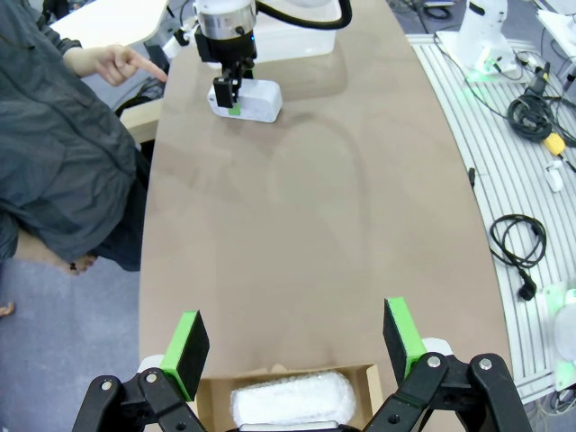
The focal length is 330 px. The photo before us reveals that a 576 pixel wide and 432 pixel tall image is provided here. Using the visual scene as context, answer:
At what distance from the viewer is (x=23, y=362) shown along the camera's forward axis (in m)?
1.383

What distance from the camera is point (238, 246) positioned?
20.90 inches

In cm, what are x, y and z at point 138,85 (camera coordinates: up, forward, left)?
(96.3, 202.7, 108.3)

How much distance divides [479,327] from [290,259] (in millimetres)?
324

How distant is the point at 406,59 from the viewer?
65.5 cm

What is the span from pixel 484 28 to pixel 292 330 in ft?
2.890

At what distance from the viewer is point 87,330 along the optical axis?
1431mm

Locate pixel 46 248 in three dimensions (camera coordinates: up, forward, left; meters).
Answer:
(-0.057, 0.539, 0.500)

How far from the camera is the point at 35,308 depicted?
1.512m

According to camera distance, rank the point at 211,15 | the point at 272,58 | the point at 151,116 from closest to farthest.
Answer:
the point at 211,15, the point at 272,58, the point at 151,116

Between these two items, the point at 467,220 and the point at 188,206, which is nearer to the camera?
the point at 467,220

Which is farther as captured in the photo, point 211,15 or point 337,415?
point 211,15

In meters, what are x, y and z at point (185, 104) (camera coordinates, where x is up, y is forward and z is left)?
(0.258, 0.671, 0.231)

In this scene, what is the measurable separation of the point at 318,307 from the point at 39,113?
58.0cm

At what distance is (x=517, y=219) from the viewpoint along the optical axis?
2.010ft

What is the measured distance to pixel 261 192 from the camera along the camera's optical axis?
1.852ft

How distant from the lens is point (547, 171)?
0.627 meters

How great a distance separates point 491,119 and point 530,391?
677mm

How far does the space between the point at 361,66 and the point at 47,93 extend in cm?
64.9

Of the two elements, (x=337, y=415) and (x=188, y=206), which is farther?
(x=188, y=206)

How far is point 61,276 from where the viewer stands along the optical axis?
157.1 centimetres

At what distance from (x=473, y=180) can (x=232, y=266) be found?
546 millimetres

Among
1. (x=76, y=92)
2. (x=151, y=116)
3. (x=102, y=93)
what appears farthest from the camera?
(x=102, y=93)
